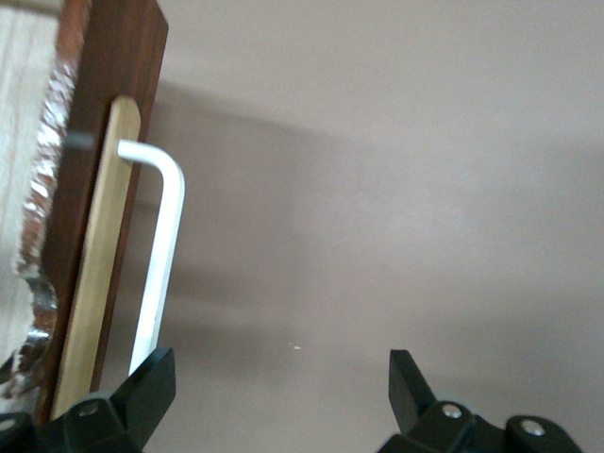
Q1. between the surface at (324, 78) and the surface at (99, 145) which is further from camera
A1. The surface at (324, 78).

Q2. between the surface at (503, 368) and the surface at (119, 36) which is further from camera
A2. The surface at (503, 368).

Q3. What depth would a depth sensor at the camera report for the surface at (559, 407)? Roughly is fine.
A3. About 13 in.

